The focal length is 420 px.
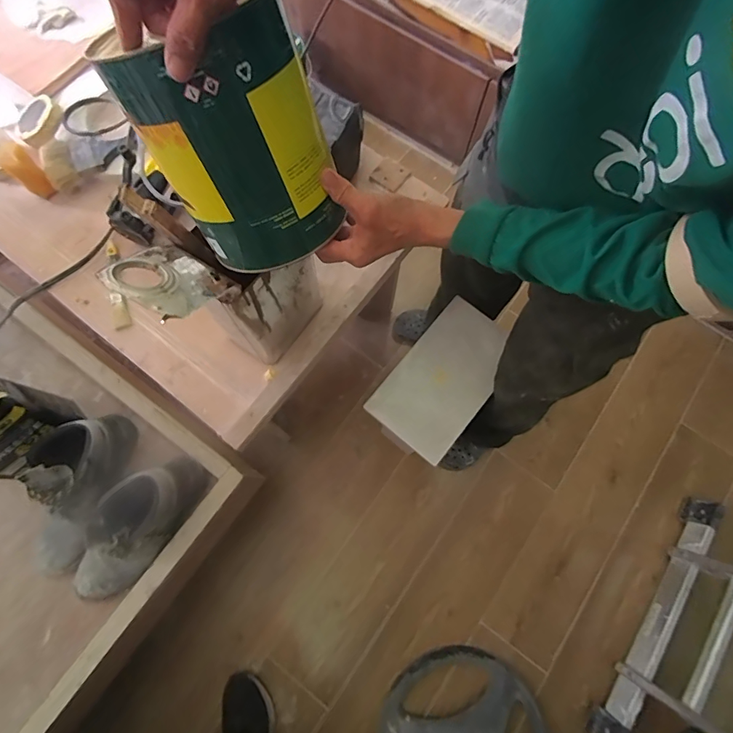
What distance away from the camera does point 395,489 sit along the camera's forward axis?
3.916ft

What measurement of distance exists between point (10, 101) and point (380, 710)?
1.581 metres

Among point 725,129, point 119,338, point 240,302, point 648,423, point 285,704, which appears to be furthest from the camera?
point 648,423

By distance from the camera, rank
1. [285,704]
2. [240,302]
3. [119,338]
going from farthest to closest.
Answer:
1. [285,704]
2. [119,338]
3. [240,302]

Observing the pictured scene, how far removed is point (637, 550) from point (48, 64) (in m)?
1.814

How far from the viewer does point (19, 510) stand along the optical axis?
821mm

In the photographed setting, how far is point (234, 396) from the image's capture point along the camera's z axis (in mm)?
729

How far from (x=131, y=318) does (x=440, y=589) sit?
0.998 meters

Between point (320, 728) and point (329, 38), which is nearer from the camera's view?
point (320, 728)

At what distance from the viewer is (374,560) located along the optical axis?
113.0 centimetres

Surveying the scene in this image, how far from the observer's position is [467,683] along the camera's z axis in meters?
1.063

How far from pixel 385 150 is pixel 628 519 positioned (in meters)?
1.404

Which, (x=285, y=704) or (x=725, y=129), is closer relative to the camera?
(x=725, y=129)

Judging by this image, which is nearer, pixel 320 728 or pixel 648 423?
pixel 320 728

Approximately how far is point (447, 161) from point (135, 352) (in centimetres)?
121.1

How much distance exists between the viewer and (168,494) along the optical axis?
29.48 inches

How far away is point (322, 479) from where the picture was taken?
1225 mm

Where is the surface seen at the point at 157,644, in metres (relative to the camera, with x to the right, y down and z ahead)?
(-0.547, 0.728, 1.110)

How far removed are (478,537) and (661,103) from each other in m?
1.139

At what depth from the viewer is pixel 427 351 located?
0.951 meters

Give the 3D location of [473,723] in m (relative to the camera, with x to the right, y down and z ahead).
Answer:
(0.251, 0.840, 0.998)

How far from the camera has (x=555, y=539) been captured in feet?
3.879

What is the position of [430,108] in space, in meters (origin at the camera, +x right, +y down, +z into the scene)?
(0.201, -0.816, 1.342)
